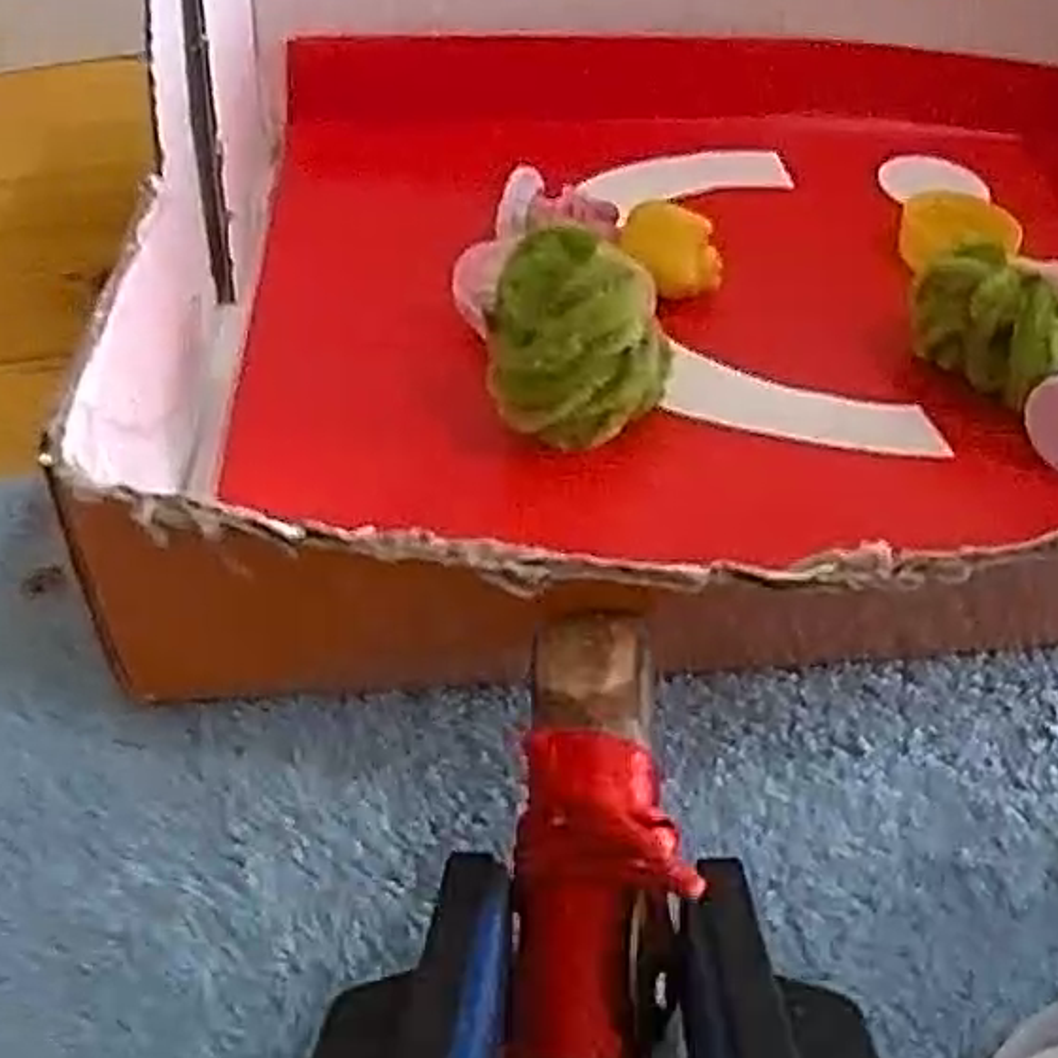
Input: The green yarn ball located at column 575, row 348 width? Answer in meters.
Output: 0.03 m
